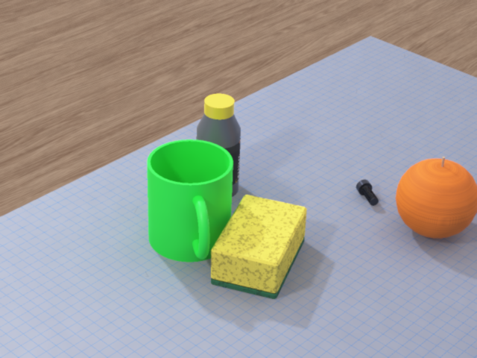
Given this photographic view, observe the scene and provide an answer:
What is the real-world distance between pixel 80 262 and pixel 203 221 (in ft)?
0.450

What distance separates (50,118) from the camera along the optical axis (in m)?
3.072

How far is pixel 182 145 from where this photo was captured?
101.7 centimetres

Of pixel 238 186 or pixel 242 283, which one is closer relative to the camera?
pixel 242 283

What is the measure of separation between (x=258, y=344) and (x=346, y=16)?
2.960 meters

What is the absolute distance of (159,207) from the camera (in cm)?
97.8

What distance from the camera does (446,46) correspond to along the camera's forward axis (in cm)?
356.4

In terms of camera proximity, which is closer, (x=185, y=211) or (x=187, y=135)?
(x=185, y=211)

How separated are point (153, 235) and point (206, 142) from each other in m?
0.103

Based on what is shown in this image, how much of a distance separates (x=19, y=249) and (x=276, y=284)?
253 millimetres

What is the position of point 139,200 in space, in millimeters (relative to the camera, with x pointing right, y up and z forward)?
(-102, -22, 1084)

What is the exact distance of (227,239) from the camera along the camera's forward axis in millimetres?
963

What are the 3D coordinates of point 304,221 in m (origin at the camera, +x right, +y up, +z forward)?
(0.064, -0.041, 1.010)

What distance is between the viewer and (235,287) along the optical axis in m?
0.962

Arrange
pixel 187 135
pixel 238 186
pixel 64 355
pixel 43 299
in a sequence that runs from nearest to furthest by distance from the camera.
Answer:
pixel 64 355
pixel 43 299
pixel 238 186
pixel 187 135

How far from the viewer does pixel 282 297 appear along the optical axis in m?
0.958

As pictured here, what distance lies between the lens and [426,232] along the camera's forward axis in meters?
1.017
